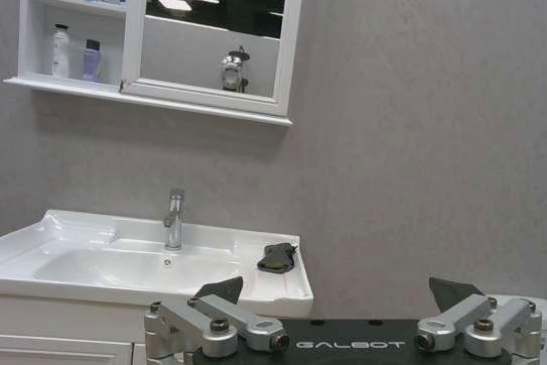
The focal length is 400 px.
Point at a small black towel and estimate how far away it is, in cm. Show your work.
Position in the image: (277, 257)
Endpoints: (263, 256), (293, 259)
Size in the image = √((293 - 263)² + (259 - 256)²) = 30 px
Physical size ≈ 8.5 cm
Distance = focal length × physical size / size in the image = 400 × 8.5 / 30 = 113.3 cm
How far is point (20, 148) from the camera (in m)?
1.11
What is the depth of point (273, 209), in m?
1.23
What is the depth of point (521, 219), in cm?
132.6
